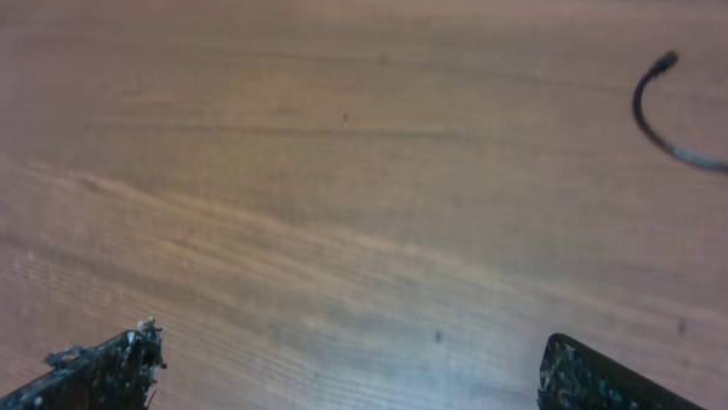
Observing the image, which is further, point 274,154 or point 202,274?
point 274,154

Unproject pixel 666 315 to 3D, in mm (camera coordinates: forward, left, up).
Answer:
(230, -175, -64)

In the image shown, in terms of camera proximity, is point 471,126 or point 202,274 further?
point 471,126

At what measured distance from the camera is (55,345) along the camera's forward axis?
252 millimetres

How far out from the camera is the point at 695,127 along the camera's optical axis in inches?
12.50

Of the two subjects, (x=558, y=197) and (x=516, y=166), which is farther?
(x=516, y=166)

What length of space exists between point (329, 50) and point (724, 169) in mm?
364

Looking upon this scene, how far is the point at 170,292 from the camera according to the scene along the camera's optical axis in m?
0.27

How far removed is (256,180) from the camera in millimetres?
326

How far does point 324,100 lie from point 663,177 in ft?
0.93

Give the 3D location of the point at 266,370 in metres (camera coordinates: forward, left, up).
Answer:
(0.231, 0.058, -0.098)

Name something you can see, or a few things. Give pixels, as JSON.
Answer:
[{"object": "curved cable", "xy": [654, 136]}]

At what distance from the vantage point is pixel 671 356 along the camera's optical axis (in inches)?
8.53

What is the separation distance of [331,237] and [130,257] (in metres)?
0.15

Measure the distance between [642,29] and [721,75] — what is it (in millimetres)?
89

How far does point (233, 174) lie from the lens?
33.3 cm

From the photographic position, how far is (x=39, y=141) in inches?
15.28

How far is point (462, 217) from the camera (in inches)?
11.20
